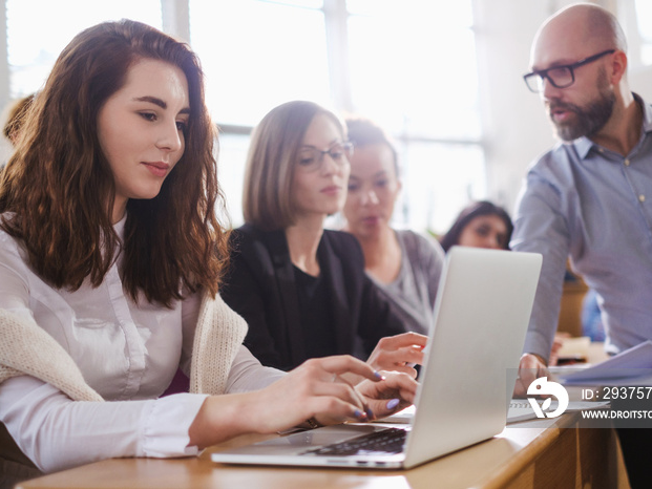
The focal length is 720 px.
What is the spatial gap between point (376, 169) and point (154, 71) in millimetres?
1476

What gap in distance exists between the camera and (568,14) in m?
2.14

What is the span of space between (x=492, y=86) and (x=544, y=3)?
83cm

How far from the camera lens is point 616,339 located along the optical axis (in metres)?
2.17

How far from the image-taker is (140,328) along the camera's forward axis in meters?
1.32

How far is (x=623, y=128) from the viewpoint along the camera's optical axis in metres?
2.15

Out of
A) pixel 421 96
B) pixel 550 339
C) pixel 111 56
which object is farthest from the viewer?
pixel 421 96

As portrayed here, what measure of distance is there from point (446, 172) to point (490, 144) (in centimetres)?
57

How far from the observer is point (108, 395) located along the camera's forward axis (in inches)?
49.6

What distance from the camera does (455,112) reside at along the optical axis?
624 centimetres

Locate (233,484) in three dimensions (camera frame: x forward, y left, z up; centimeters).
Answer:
(74, 9, -24)

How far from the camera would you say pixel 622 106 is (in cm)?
214

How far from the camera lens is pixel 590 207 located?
2135mm

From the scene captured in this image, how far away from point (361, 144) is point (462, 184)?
3588 mm

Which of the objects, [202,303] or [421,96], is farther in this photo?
[421,96]

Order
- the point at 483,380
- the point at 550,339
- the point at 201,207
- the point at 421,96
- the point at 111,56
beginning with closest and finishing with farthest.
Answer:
the point at 483,380 < the point at 111,56 < the point at 201,207 < the point at 550,339 < the point at 421,96

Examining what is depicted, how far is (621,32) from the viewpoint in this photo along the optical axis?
220cm

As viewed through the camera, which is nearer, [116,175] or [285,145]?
[116,175]

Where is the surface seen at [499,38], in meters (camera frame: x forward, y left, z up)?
(6.27, -1.51, 1.80)

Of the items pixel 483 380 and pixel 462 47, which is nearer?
pixel 483 380

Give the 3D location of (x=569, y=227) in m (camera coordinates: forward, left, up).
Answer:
(2.16, -0.73, 0.05)

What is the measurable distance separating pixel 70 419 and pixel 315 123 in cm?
141

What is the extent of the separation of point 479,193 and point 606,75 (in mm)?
4194
